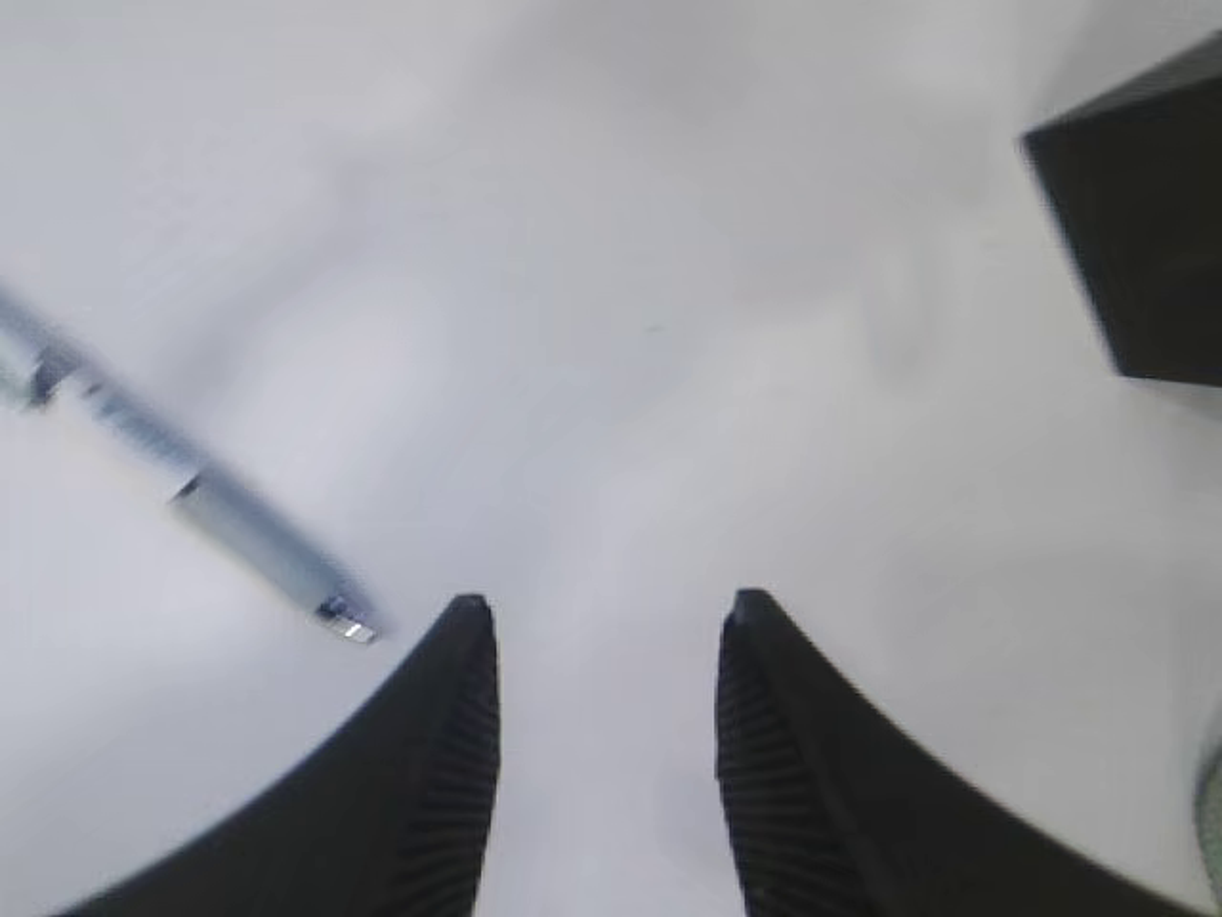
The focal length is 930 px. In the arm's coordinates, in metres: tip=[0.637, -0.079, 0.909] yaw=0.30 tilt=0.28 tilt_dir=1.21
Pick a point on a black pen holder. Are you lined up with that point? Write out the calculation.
Black pen holder: pixel (1146, 230)
Going straight down, the gripper lands at: (516, 432)
Gap right in the picture ≈ 0.142 m
Gap up in the picture ≈ 0.050 m
Picture right, in the arm's axes = (cos(yaw), sin(yaw)) = (cos(0.30), sin(0.30)) = (0.955, 0.296)
Picture up, in the arm's axes = (-sin(yaw), cos(yaw)) = (-0.296, 0.955)
Move = gap right * picture right + gap up * picture up = 0.142 * (0.955, 0.296) + 0.050 * (-0.296, 0.955) = (0.121, 0.090) m
New position = tip + move = (0.637, -0.079) + (0.121, 0.090) = (0.758, 0.011) m
Distance to move = sqrt(0.121^2 + 0.090^2) = 0.151 m
Lined up (within 0.02 m)? 0.151 >= 0.02, so no
